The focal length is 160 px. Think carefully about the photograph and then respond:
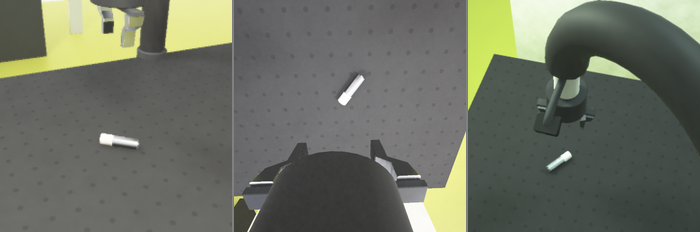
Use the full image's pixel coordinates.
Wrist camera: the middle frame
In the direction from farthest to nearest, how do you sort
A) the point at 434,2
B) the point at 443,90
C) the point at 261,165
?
the point at 261,165
the point at 443,90
the point at 434,2

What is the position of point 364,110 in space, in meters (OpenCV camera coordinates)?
(0.033, -0.011, 0.334)

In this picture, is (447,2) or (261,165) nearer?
(447,2)

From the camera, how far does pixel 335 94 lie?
12.43 inches

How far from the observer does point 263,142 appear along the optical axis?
1.199ft

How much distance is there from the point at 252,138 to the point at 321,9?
0.31m

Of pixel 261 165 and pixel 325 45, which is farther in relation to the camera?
pixel 261 165

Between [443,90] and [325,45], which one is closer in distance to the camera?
[325,45]

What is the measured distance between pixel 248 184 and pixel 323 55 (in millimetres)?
407

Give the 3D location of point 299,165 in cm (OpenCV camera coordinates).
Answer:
(-2.5, 2.5, 7.8)

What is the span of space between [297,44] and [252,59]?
0.09 metres

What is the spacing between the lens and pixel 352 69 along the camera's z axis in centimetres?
29.4

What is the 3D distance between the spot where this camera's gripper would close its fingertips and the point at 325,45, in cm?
20.3

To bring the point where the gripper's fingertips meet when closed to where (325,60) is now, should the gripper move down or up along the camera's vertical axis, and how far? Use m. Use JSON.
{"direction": "up", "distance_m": 0.133}

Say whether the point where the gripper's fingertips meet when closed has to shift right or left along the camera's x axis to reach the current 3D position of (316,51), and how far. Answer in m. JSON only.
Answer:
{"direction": "left", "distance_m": 0.050}

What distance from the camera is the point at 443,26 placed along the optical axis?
0.870 feet

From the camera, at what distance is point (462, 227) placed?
1786mm

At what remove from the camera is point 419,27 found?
10.44 inches

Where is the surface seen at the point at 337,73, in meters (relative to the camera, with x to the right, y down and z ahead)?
(-0.024, -0.081, 0.297)

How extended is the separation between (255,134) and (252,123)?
1.11 inches

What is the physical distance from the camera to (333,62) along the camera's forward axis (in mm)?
287

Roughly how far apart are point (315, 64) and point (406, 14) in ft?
0.57

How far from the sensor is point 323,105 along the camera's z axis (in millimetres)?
326

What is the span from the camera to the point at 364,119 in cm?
34.4

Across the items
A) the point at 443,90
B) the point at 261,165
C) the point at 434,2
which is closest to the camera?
the point at 434,2

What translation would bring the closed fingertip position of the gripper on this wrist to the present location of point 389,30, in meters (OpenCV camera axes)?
(0.079, -0.177, 0.119)

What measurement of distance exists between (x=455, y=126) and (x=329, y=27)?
0.34 m
